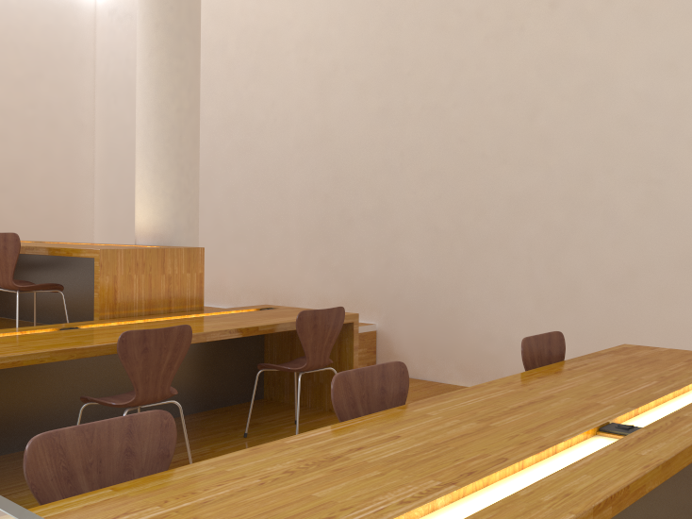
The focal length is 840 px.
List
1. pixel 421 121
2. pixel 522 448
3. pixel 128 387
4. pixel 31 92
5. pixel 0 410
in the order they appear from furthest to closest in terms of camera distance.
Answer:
pixel 31 92 > pixel 421 121 > pixel 128 387 > pixel 0 410 > pixel 522 448

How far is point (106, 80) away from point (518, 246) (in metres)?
4.91

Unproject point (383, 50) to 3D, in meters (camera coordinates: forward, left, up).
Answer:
(6.35, -0.28, 1.59)

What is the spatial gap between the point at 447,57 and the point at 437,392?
237 cm

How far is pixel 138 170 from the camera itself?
547cm

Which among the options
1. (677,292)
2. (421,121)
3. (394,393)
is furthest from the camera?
(421,121)

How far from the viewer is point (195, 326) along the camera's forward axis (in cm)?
421

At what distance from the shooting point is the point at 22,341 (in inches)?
142

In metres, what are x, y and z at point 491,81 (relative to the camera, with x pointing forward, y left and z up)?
(5.80, -1.01, 1.23)

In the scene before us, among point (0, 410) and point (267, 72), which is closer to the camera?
point (0, 410)

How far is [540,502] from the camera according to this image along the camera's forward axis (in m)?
1.62

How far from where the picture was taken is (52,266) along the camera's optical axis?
600 cm

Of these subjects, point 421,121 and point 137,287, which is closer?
point 137,287

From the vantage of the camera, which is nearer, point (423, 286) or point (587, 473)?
point (587, 473)

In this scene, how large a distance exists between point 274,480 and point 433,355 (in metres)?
4.52

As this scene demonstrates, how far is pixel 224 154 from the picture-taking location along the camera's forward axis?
293 inches

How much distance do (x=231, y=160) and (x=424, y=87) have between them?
2.07 meters

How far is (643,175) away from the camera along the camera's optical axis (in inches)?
204

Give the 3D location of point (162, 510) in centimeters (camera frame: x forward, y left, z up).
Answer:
(152, 33, -45)

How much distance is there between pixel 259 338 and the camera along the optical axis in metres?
5.37

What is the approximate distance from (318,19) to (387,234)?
6.16ft

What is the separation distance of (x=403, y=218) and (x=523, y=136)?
111cm

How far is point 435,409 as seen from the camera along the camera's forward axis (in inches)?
95.1
